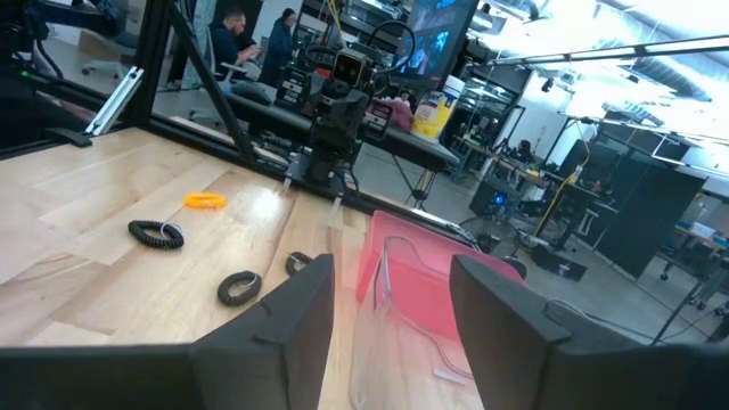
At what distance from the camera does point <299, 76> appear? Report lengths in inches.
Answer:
Around 23.3 inches
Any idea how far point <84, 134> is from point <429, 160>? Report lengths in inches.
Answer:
Around 32.5 inches
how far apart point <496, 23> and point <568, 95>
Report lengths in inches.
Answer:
Around 54.8 inches
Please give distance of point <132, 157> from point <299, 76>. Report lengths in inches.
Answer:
Around 11.4 inches
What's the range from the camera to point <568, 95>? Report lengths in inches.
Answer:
Around 191.8 inches
